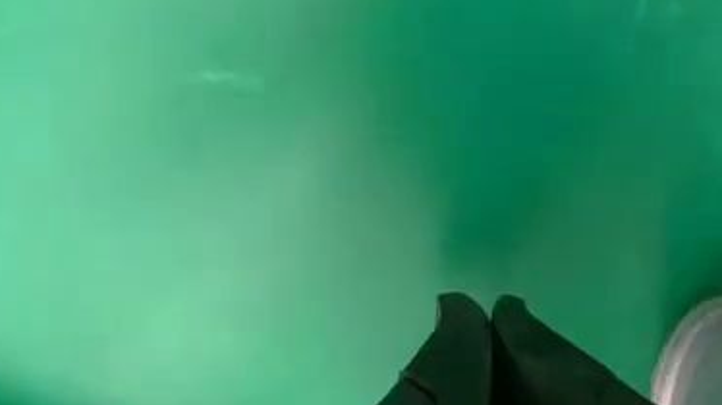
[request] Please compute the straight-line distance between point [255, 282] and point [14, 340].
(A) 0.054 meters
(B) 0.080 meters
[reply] (A)
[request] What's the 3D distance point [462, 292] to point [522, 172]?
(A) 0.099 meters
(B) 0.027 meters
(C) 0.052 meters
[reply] (B)
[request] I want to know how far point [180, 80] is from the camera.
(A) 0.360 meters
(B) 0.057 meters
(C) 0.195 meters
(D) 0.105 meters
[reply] (D)
